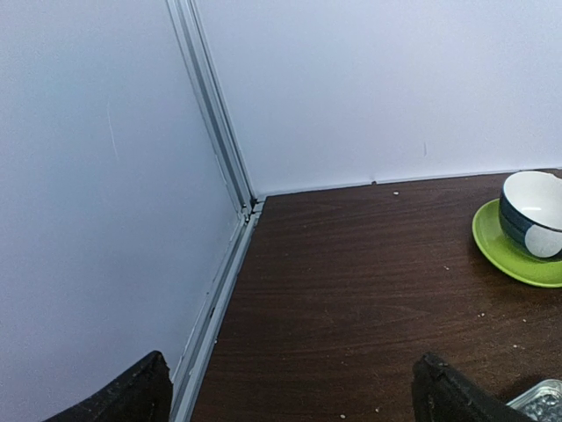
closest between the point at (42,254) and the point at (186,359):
the point at (42,254)
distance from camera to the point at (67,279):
0.172 m
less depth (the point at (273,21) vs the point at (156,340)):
the point at (156,340)
